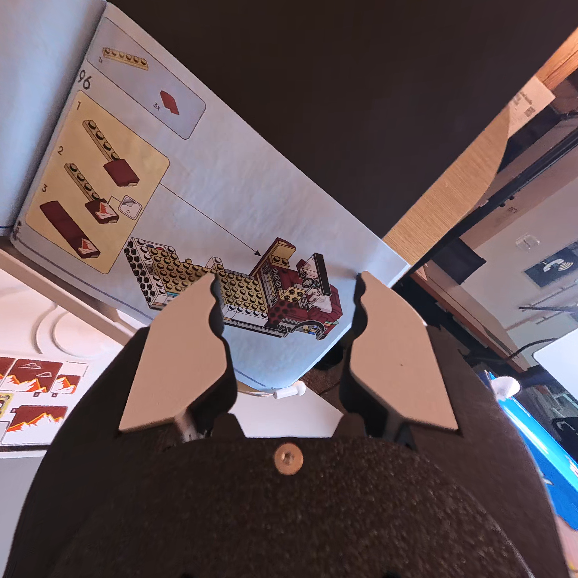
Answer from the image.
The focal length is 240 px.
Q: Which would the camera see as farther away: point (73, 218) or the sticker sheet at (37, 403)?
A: The sticker sheet at (37, 403).
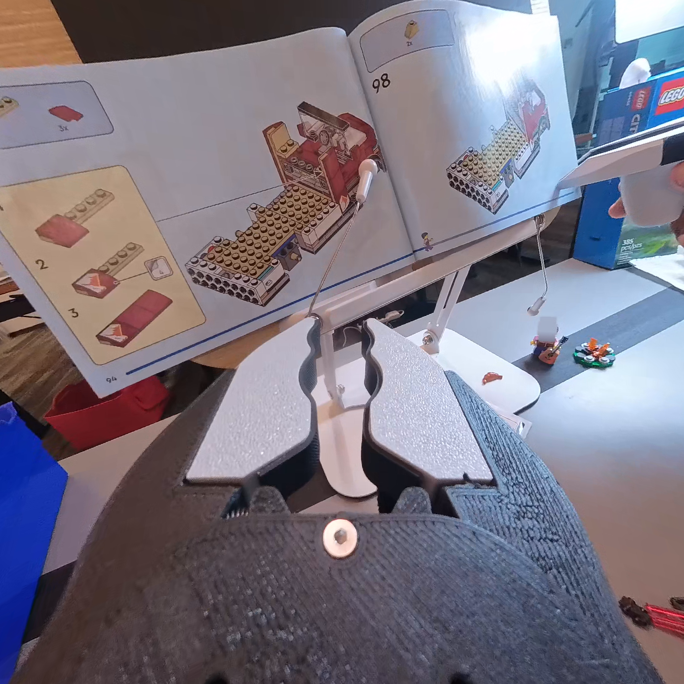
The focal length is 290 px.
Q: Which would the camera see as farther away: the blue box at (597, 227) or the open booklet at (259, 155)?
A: The blue box.
